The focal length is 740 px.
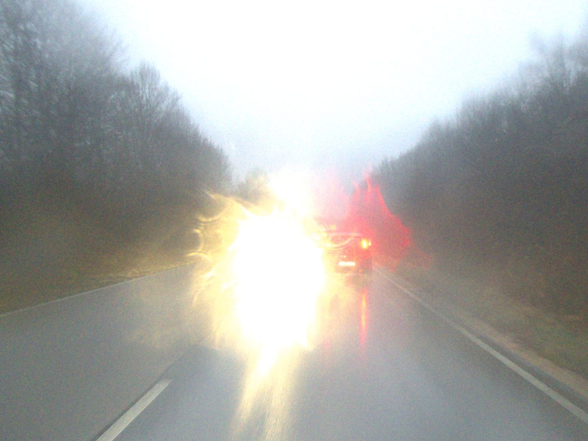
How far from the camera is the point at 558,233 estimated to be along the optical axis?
22.6 m

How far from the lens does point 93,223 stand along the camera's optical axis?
33.6m

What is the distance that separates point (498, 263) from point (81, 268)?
59.1 feet

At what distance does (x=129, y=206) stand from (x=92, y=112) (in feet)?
25.3

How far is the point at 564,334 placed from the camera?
414 inches

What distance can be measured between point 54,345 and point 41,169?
771 inches

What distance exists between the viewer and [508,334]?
10.9m

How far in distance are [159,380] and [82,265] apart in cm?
2064

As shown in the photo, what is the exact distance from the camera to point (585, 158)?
25.0 meters

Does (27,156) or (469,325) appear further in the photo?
(27,156)

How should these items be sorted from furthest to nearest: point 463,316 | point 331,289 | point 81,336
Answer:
point 331,289 > point 463,316 > point 81,336

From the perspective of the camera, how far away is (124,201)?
1569 inches

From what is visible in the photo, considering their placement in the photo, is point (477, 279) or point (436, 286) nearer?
point (436, 286)

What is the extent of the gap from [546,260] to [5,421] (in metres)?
23.1

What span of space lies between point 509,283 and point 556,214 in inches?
224

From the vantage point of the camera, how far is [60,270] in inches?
972

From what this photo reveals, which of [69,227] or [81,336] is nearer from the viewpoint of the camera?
[81,336]

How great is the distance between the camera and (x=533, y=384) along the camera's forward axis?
7611 millimetres

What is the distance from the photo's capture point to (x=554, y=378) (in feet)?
27.2

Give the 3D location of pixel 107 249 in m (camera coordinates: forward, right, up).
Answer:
(34.49, -8.56, -1.25)

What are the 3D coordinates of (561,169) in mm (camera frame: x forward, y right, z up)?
(25961, 9601, 1758)

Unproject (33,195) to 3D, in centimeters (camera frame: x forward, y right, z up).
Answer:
(2662, -917, 83)

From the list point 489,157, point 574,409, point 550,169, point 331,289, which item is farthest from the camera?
point 489,157
